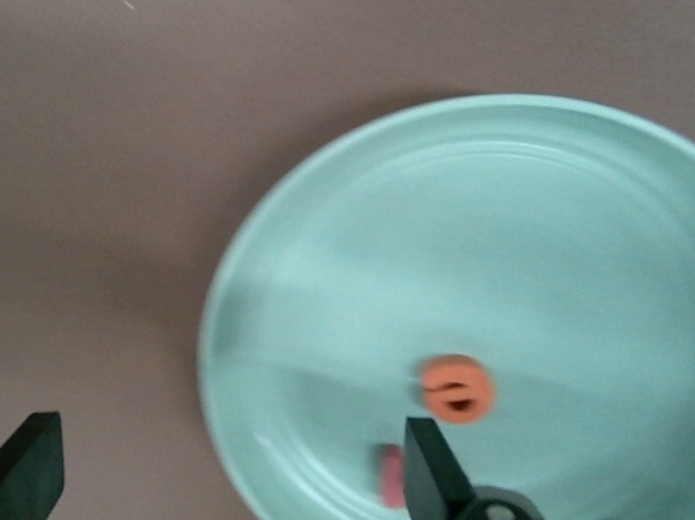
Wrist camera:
the green plate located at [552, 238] distance (gripper tips) (centimeters): 12.4
